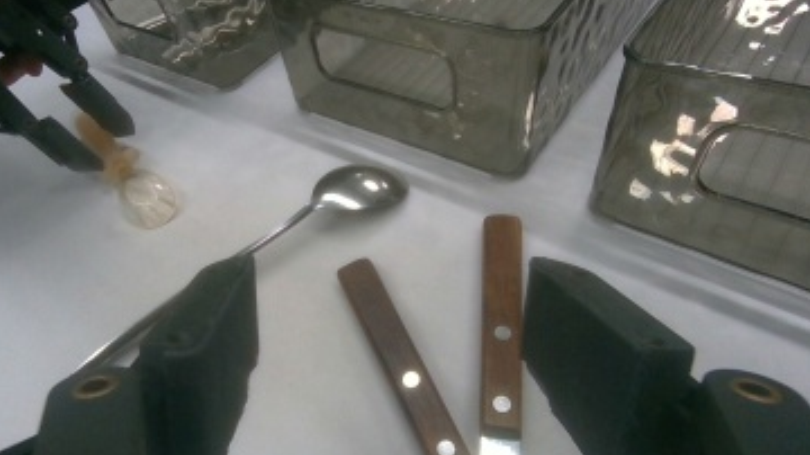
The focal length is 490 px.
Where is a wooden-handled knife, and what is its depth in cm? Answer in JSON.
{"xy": [408, 375], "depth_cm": 17.6}
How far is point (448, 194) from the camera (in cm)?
24.1
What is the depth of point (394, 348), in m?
0.184
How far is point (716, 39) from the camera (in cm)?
28.0
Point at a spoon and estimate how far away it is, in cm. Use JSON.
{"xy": [358, 188], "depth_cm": 24.2}
